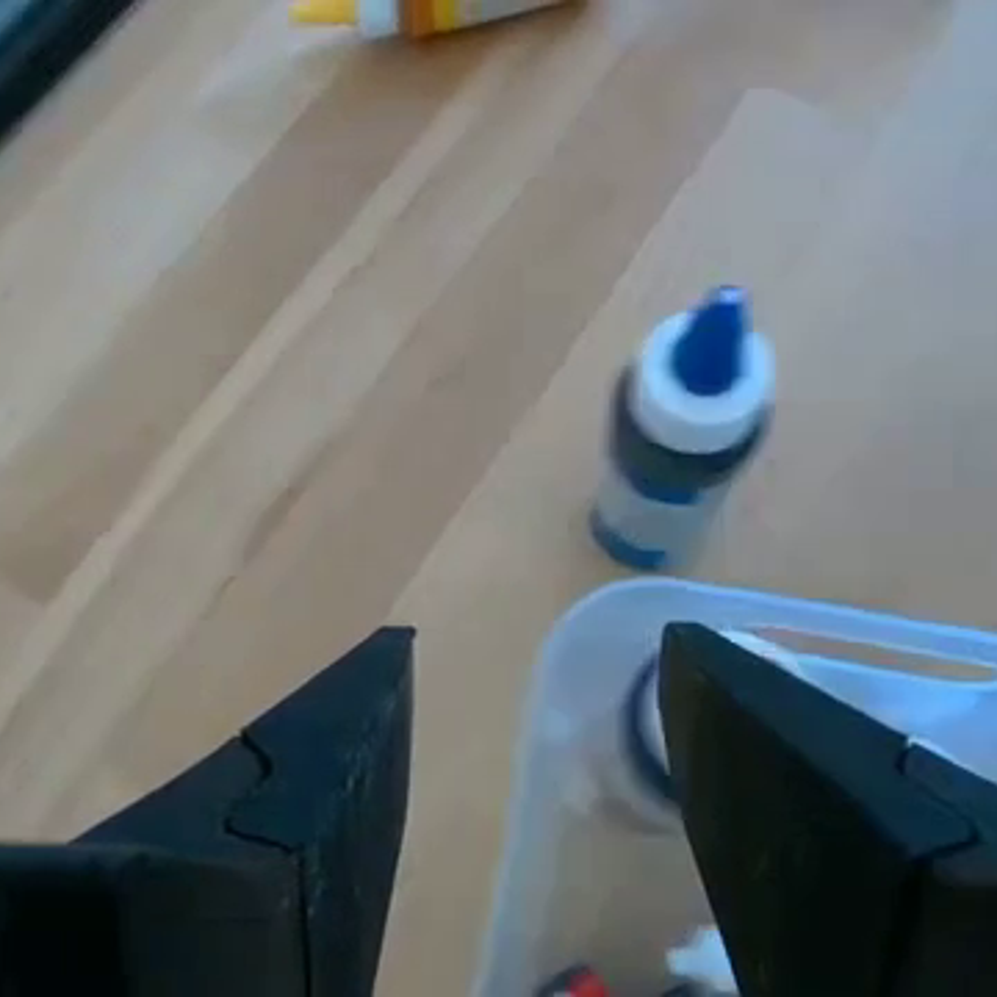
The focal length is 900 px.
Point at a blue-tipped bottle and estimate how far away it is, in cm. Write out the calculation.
Pixel: (693, 386)
Edge pixels: (617, 391), (745, 462)
Apparent span = √((745 − 617)² + (462 − 391)²) = 146 px
Physical span ≈ 3.3 cm
Depth = focal length × physical span / apparent span = 900 × 3.3 / 146 = 20.3 cm
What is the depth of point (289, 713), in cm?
8.0
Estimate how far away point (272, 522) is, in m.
0.29
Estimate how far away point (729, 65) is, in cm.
33.4
